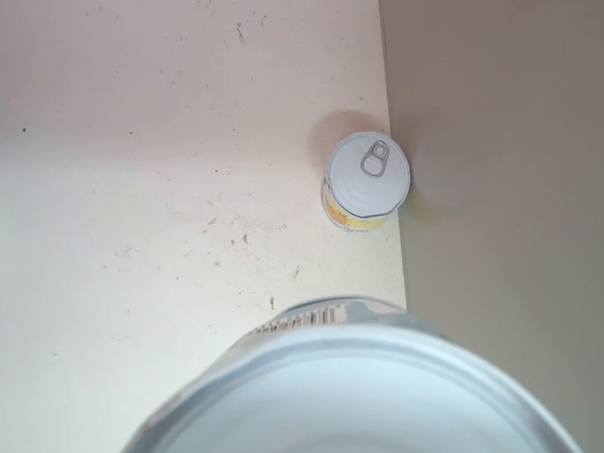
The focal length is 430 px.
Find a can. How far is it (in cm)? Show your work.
Location: (365, 188)
Edges: (323, 181), (410, 181)
Size in pixels = 410 − 323 = 87 px
Actual size ≈ 7.6 cm
Depth = focal length × actual size / size in pixels = 430 × 7.6 / 87 = 37.6 cm
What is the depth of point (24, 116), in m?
0.412
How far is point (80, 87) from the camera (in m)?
0.422
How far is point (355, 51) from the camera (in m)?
0.459
